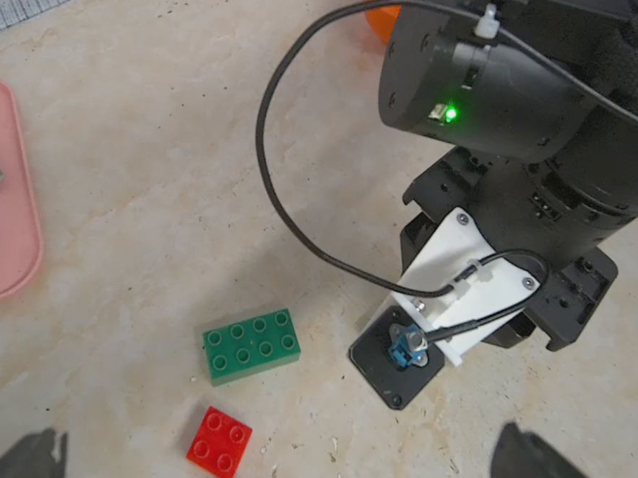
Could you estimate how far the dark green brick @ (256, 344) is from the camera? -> 33.2 centimetres
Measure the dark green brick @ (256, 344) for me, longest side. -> 6.2 centimetres
